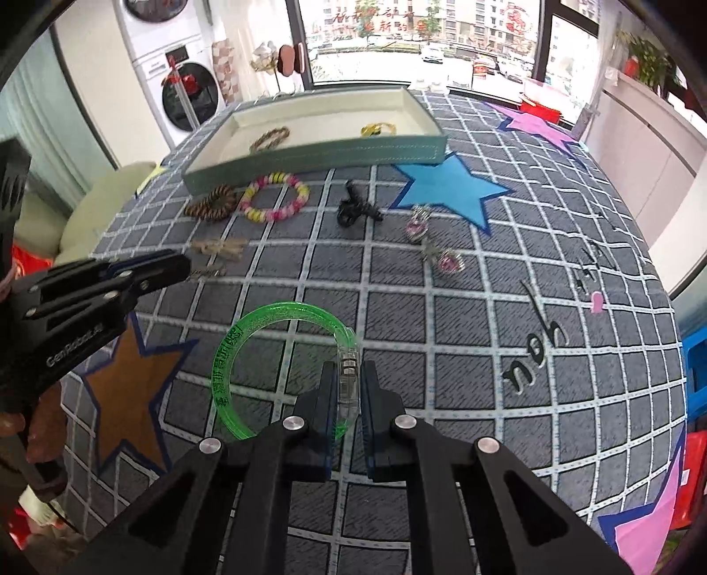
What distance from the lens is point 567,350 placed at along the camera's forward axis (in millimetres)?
141

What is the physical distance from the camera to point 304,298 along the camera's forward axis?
0.182 meters

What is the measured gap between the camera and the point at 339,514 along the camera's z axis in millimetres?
112

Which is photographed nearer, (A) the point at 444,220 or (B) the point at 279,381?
(B) the point at 279,381

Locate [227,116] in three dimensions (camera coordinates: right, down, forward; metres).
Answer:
(-0.193, -0.302, 0.335)

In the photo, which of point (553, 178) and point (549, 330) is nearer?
point (549, 330)

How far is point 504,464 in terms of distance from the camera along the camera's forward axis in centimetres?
5.0

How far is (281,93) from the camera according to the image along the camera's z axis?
1397mm

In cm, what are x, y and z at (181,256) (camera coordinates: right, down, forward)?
(-10.7, -3.0, 15.2)

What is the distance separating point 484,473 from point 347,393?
2.98 inches

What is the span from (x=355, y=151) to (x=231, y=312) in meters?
0.190

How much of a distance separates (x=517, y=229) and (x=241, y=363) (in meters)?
0.243

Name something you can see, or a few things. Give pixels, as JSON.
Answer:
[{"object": "green bangle", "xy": [283, 367]}]

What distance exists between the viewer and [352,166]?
0.838 feet

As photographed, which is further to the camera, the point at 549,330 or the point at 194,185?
the point at 194,185

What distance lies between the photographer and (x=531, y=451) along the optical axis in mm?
114

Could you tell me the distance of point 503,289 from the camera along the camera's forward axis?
0.170 m

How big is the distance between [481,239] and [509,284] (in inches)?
1.80
